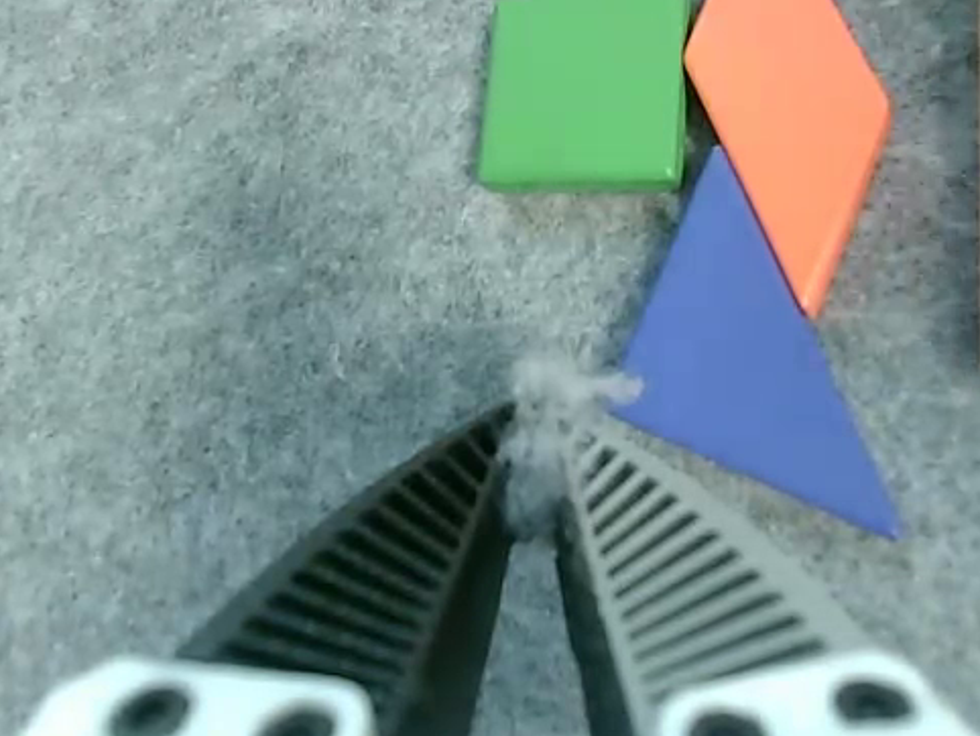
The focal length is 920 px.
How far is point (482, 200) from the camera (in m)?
0.17
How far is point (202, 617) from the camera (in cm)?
17.5
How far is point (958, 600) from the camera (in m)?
0.13
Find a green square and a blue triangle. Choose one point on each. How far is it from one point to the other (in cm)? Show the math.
Green square: at (586, 96), depth ≈ 15.9 cm
Blue triangle: at (724, 356), depth ≈ 14.1 cm
Gap across the image ≈ 4.8 cm
Depth gap = 15.9 - 14.1 = 1.8 cm
Distance = sqrt(gap across the image^2 + depth gap^2) = sqrt(4.8^2 + 1.8^2) = 5.1 cm
